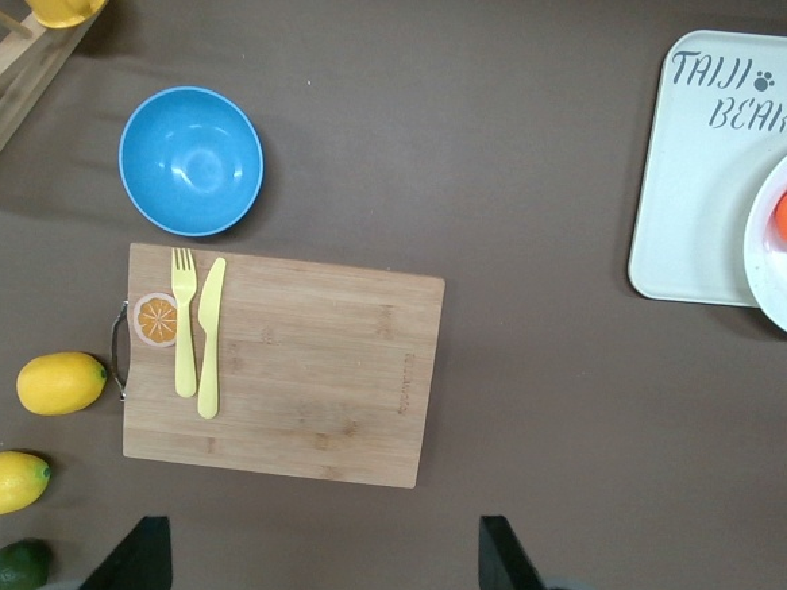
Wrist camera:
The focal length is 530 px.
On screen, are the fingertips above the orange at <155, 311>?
No.
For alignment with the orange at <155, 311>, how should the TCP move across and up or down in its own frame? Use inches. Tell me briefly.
The gripper should go 8.1 inches left and 1.9 inches up.
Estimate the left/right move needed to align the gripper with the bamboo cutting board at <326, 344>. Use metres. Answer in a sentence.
Compared with the fingertips, the bamboo cutting board at <326, 344> sits off to the side by 0.026 metres left.
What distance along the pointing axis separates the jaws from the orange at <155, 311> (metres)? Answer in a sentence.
The approach depth from the fingertips to the orange at <155, 311> is about 0.392 metres.
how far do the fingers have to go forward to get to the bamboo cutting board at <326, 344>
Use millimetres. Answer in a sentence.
The remaining forward travel before the fingers are even with the bamboo cutting board at <326, 344> is 401 millimetres.
